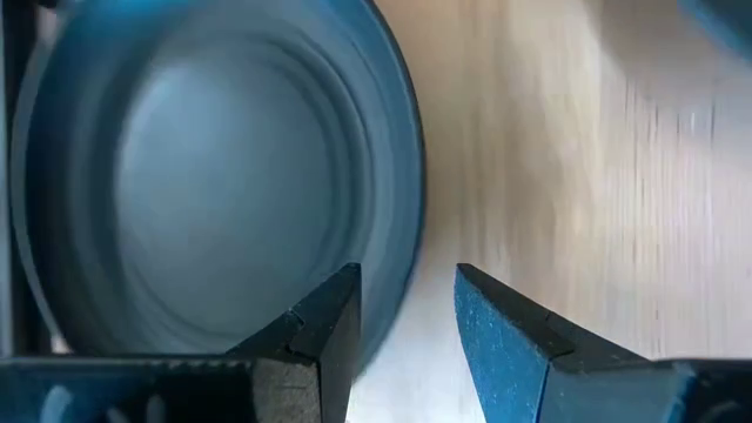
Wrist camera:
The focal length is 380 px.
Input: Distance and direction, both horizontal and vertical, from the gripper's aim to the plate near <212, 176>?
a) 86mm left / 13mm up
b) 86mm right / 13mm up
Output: a)
